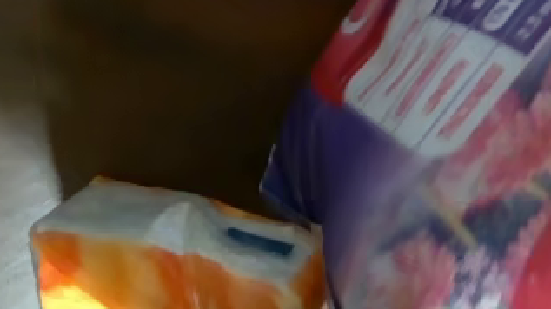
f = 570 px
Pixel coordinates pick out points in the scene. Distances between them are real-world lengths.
The direct distance between the point at (364, 63) and the point at (225, 160) works out to 4.3 centimetres.
In the comparison between the point at (442, 224) and the point at (9, 278), the closer to the camera is the point at (442, 224).
When the point at (225, 160) and the point at (329, 195) are compared by camera distance, the farther is the point at (225, 160).
